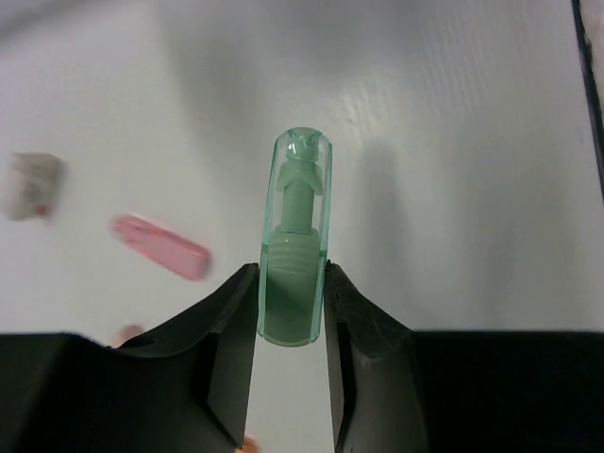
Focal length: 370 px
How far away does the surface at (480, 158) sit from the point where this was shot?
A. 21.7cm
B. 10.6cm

A

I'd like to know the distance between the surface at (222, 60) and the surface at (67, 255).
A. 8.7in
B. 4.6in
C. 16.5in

A

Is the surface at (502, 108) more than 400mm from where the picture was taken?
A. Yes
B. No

B

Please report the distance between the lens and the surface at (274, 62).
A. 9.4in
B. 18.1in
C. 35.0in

A

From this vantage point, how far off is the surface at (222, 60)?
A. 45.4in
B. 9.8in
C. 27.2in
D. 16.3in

B

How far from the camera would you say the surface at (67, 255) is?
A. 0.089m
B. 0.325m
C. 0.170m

B

